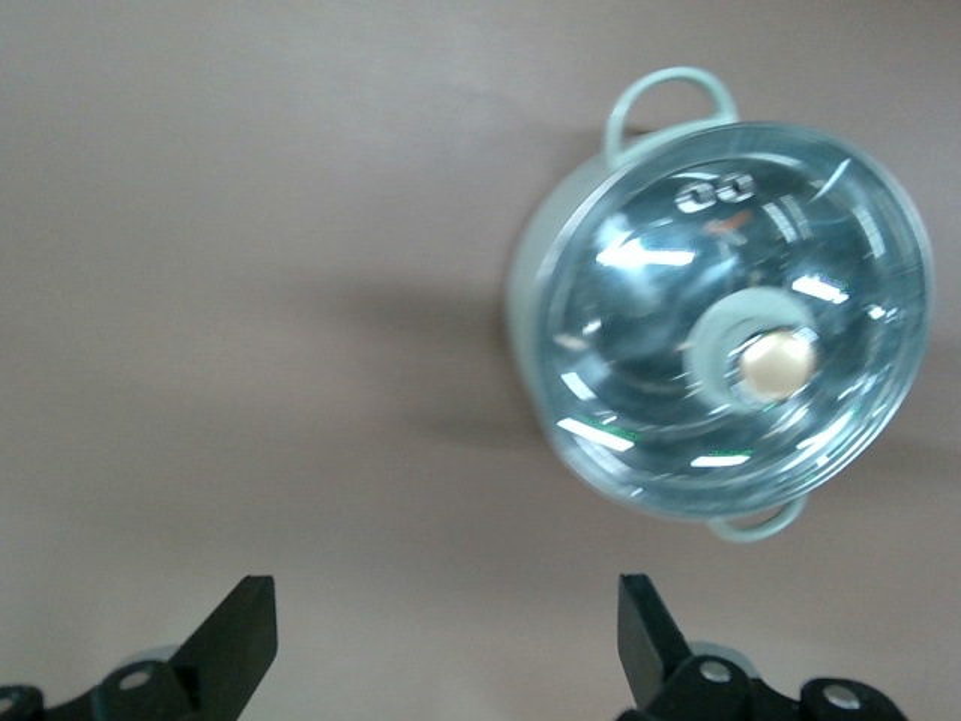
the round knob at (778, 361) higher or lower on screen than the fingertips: higher
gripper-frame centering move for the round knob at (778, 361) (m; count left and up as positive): (-0.156, 0.054)
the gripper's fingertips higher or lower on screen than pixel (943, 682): higher
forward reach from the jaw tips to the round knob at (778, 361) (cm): 13.0
